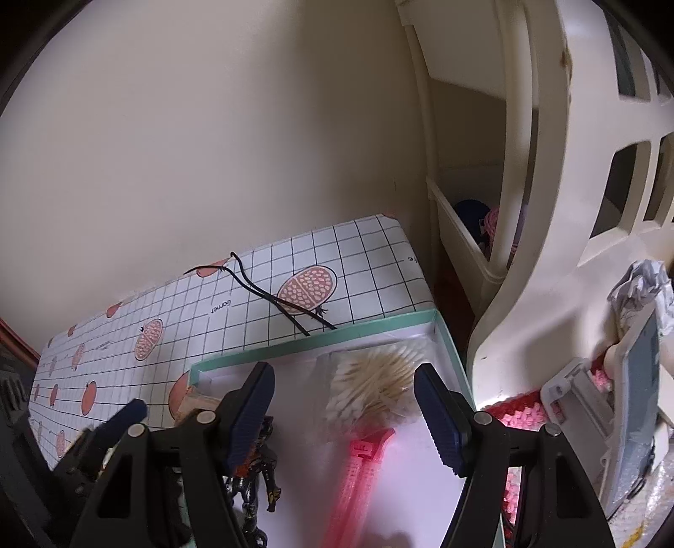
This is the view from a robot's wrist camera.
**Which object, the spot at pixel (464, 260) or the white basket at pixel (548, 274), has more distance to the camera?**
the spot at pixel (464, 260)

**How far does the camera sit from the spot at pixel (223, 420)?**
roughly 0.071 meters

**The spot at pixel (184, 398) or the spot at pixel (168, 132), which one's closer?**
the spot at pixel (184, 398)

